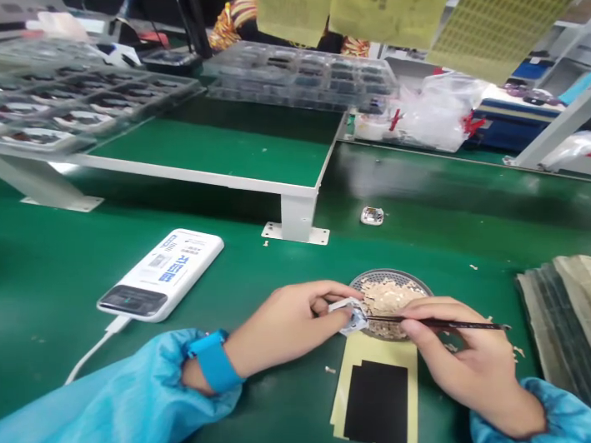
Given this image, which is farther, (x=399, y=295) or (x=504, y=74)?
(x=504, y=74)

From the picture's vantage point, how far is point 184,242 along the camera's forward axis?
0.362 meters

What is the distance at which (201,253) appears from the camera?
1.147 ft

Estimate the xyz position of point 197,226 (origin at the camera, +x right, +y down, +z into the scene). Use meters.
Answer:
(-0.153, 0.011, 0.446)

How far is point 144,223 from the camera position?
1.503 ft

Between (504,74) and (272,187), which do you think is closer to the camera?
(272,187)

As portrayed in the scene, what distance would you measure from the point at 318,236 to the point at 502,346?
28.1 cm

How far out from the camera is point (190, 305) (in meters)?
0.324

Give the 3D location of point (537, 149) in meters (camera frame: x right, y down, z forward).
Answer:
(0.577, -0.231, 0.548)

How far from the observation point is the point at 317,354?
269mm

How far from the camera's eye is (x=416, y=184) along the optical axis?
2.258ft

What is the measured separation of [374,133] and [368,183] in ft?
0.523

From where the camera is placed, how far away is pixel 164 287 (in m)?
0.312

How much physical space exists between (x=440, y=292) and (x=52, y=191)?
1.946ft

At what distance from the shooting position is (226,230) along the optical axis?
0.431 metres

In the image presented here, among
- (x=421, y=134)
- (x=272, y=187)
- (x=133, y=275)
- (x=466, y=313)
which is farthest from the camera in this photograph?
(x=421, y=134)

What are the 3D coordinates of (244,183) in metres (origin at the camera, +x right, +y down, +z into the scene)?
(-0.052, -0.054, 0.294)

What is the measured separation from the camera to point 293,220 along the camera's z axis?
13.60 inches

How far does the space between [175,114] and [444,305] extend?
0.479 m

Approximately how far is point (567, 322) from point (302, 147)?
1.357 feet

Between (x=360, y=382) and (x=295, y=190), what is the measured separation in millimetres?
278

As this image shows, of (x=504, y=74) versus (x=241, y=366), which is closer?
(x=241, y=366)

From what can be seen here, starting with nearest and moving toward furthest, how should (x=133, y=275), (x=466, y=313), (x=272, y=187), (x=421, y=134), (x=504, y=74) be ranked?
1. (x=466, y=313)
2. (x=272, y=187)
3. (x=133, y=275)
4. (x=504, y=74)
5. (x=421, y=134)
